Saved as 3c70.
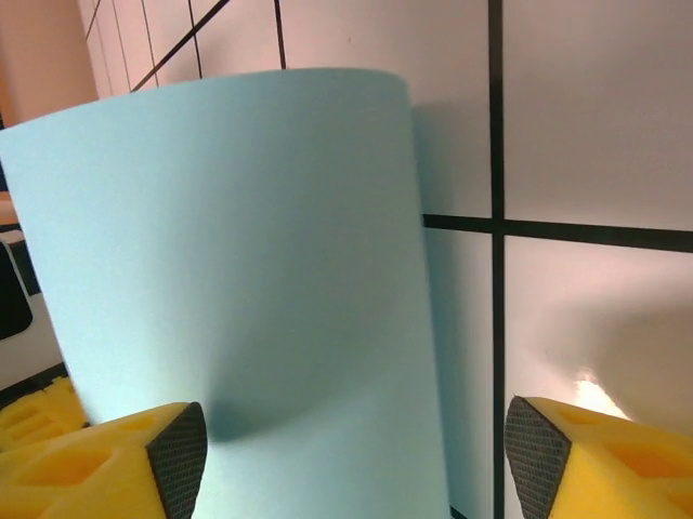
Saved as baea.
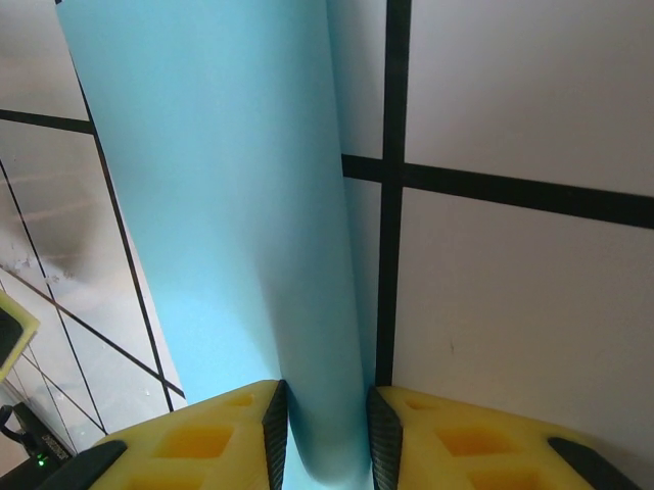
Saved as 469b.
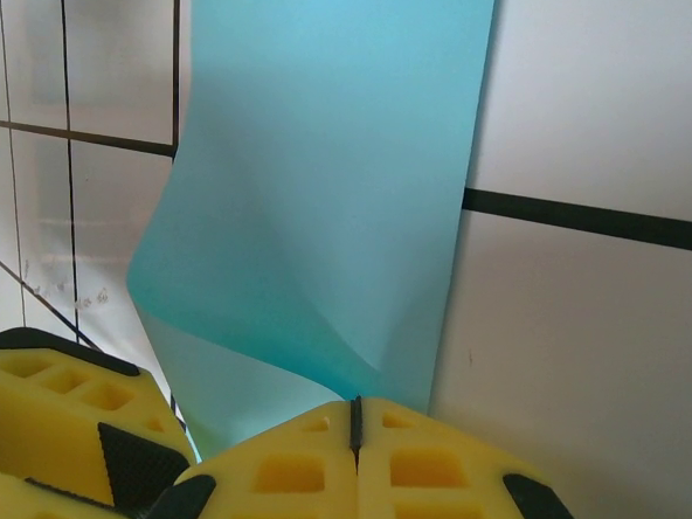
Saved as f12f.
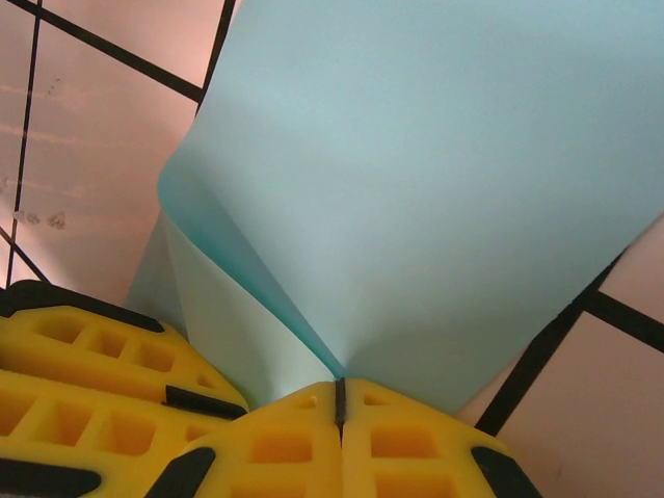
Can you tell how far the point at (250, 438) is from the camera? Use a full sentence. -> The picture puts the point at (250, 438) at a depth of 6.7 cm.
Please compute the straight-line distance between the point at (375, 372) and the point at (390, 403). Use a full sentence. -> The point at (390, 403) lies at a distance from the point at (375, 372) of about 1.4 cm.
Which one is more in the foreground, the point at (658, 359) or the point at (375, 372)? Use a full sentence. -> The point at (658, 359) and the point at (375, 372) differ in depth, and the closer of them is the point at (658, 359).
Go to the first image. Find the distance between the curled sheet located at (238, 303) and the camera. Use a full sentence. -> Judging by eye, the curled sheet located at (238, 303) is 8.4 cm from the camera.
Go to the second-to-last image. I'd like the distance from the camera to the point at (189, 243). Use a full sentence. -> The range from the camera to the point at (189, 243) is 15.0 cm.
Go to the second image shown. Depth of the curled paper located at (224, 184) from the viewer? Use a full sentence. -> The range from the camera to the curled paper located at (224, 184) is 8.3 cm.
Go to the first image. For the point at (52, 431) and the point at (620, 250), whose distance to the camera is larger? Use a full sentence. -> Of the point at (52, 431) and the point at (620, 250), the one farther from the camera is the point at (52, 431).
